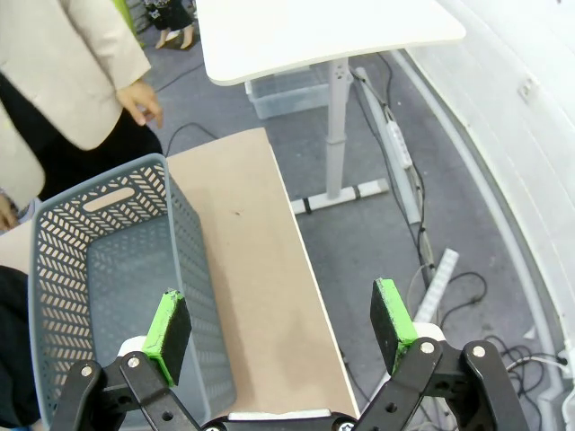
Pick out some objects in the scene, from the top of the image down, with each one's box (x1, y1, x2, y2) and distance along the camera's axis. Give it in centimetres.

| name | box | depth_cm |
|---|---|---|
| white table | [197, 0, 465, 209] | 62.3 |
| white power strip | [386, 121, 413, 169] | 149.9 |
| gray plastic basket | [29, 154, 235, 427] | 45.3 |
| white power strip | [413, 249, 459, 322] | 120.2 |
| black cable | [484, 335, 544, 431] | 107.4 |

